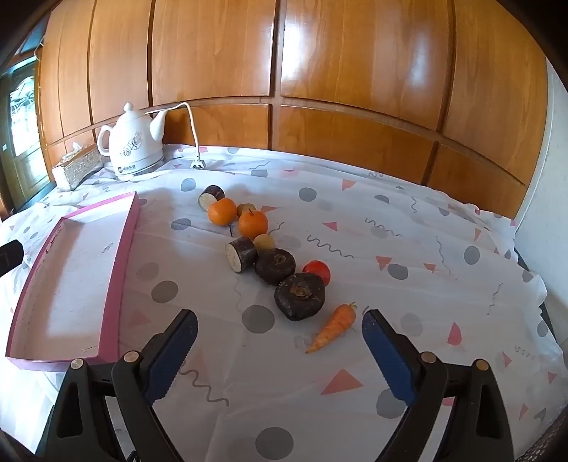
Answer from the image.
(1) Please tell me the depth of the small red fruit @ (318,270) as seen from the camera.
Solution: Approximately 22.3 cm.
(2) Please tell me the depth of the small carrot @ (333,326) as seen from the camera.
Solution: Approximately 18.1 cm.
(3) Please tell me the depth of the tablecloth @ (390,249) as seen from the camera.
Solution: Approximately 29.1 cm.
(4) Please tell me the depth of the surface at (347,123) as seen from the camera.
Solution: Approximately 40.8 cm.
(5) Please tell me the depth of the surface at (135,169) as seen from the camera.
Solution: Approximately 43.0 cm.
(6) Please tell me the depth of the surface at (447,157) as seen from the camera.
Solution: Approximately 37.1 cm.
